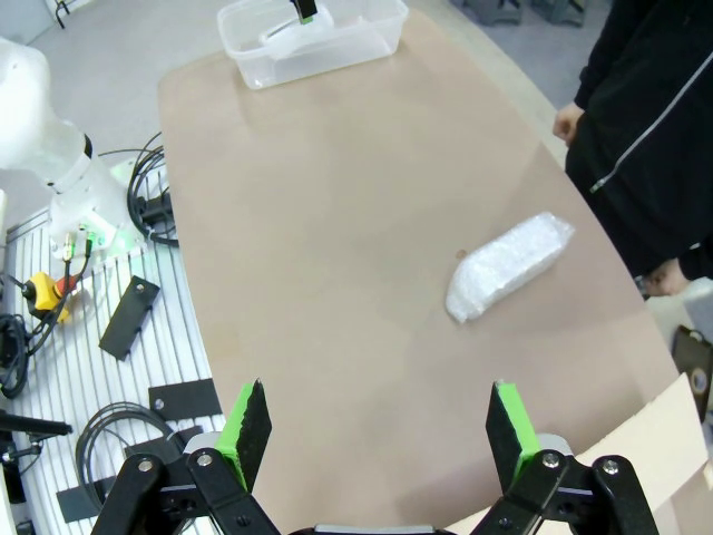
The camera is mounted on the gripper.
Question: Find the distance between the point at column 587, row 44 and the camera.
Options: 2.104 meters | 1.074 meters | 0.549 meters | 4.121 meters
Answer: 2.104 meters

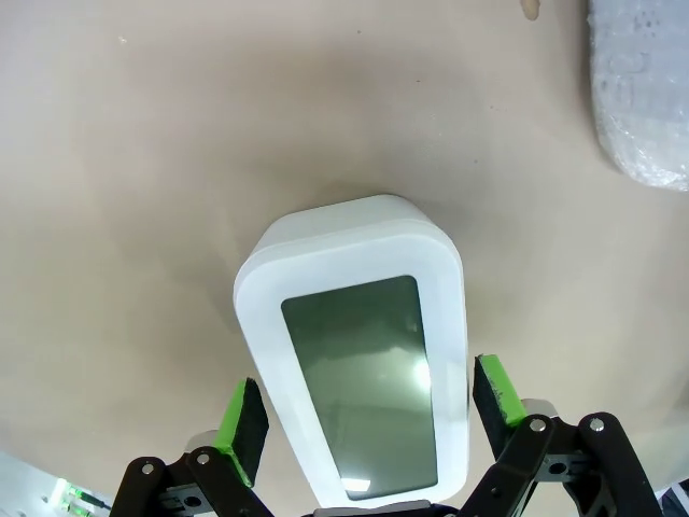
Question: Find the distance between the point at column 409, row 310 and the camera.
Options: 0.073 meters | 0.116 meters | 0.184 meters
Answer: 0.116 meters

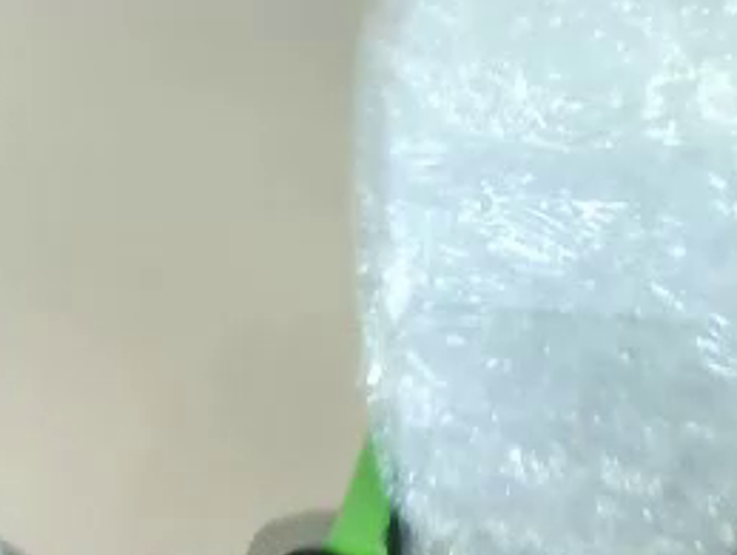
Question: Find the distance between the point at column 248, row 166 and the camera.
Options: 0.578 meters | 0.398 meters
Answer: 0.398 meters

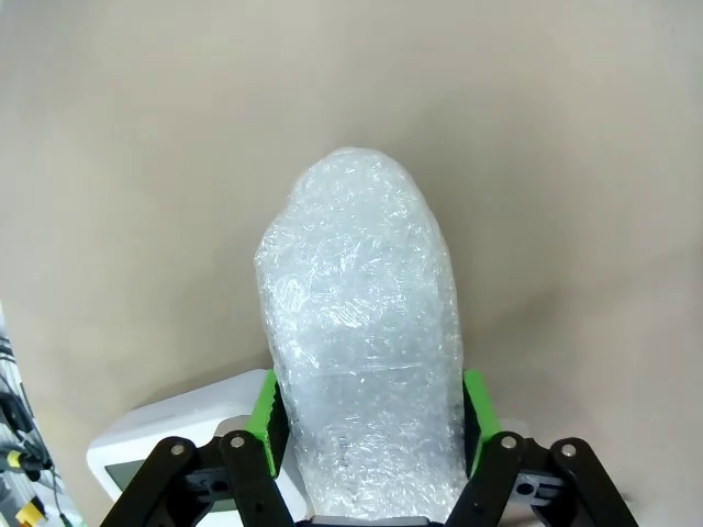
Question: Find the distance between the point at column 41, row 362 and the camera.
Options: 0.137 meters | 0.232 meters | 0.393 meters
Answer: 0.232 meters

